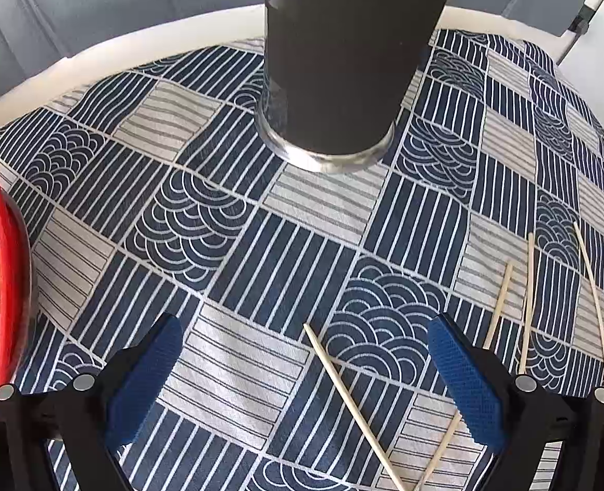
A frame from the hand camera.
The camera sees the point at (x=56, y=367) at a depth of 0.162 m.
Looking through the camera, the point at (x=238, y=113) is about 0.245 m away.
Measured from the camera, the point at (x=188, y=136) is 0.230 m away.
Of the point at (x=185, y=392) and the point at (x=405, y=304), the one nearer the lens is the point at (x=185, y=392).
The image puts the point at (x=336, y=395) at a depth of 0.180 m.
